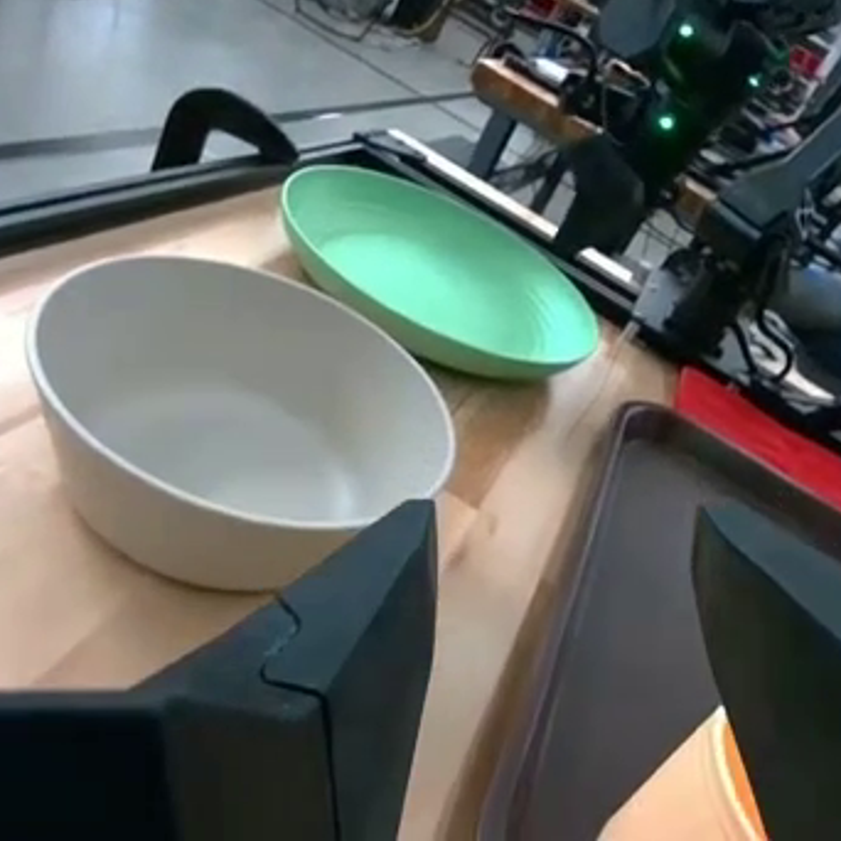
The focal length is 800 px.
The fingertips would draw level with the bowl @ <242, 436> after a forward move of 257mm.
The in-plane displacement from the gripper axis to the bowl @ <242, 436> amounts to 137mm to the left and 89mm down.
